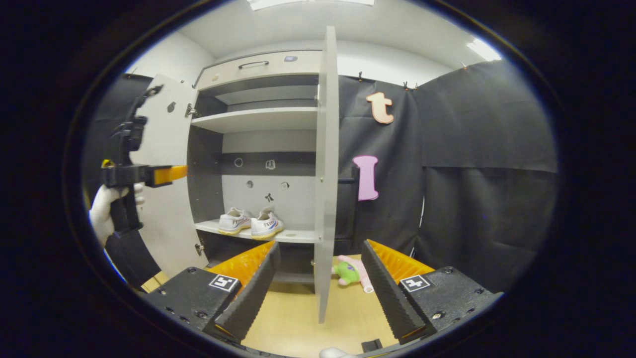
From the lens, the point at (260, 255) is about 4.6 inches away.
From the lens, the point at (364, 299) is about 19.0 inches away.
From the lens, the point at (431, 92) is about 28.0 inches away.
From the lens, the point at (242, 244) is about 28.2 inches away.
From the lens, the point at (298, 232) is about 22.0 inches away.
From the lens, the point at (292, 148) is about 27.2 inches away.
